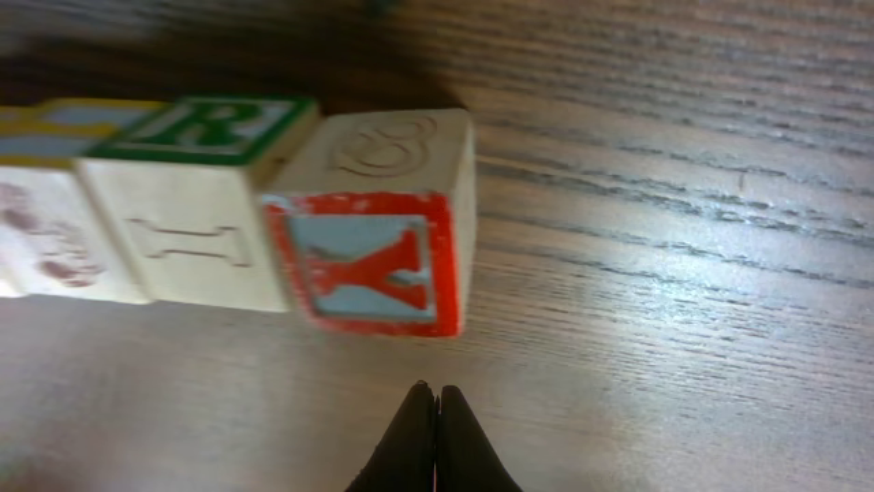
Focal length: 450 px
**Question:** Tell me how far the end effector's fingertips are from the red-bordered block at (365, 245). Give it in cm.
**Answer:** 4.6 centimetres

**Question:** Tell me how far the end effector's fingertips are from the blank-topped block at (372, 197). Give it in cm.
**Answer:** 5.4 centimetres

